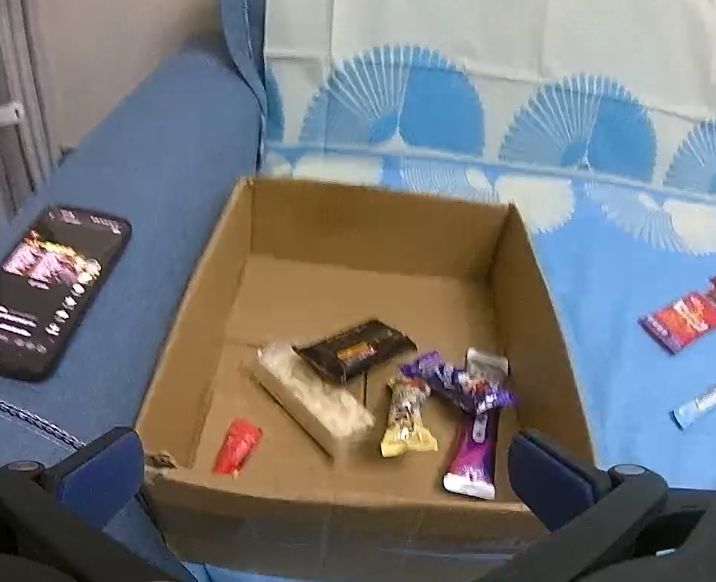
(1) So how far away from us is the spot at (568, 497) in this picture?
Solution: 10.3 centimeters
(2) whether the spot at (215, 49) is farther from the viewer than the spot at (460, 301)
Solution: Yes
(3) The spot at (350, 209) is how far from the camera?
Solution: 57.2 centimeters
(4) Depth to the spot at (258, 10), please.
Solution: 71.9 centimeters
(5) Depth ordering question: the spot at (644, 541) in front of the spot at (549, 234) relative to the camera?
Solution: Yes
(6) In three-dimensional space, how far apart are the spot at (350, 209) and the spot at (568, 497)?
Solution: 48.8 centimeters
